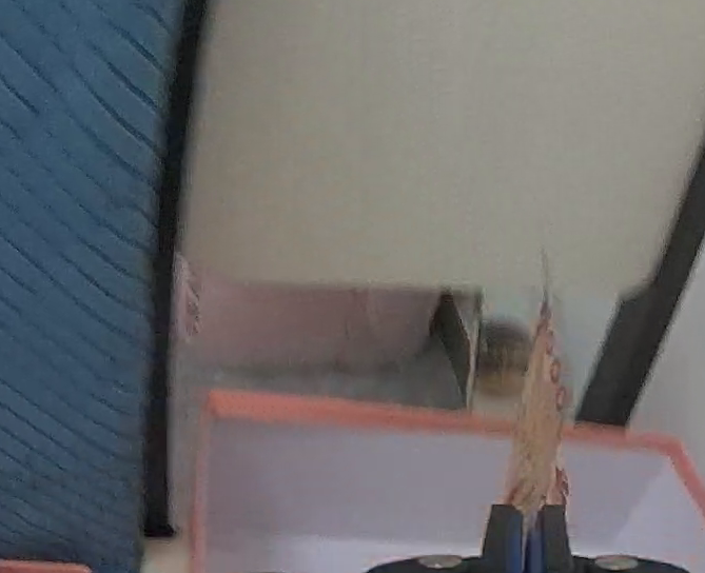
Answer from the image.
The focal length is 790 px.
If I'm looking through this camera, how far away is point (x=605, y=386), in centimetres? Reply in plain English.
Point (x=605, y=386) has a depth from the camera of 53.1 centimetres.
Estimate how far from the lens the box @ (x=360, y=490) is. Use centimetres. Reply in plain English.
The scene depth at the box @ (x=360, y=490) is 45.3 centimetres.
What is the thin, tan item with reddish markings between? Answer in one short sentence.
It is between the two jaws of the gripper.
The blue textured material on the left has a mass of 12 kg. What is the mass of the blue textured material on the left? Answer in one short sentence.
The blue textured material has a mass of 12 kg.
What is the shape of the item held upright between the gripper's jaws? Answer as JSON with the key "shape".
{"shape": "narrow and tapering to a point at the top"}
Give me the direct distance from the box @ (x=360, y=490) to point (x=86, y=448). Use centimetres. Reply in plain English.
A straight line from the box @ (x=360, y=490) to point (x=86, y=448) would be 16.1 centimetres long.
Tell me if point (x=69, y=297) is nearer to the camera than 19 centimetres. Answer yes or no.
No
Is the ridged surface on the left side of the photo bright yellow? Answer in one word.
No
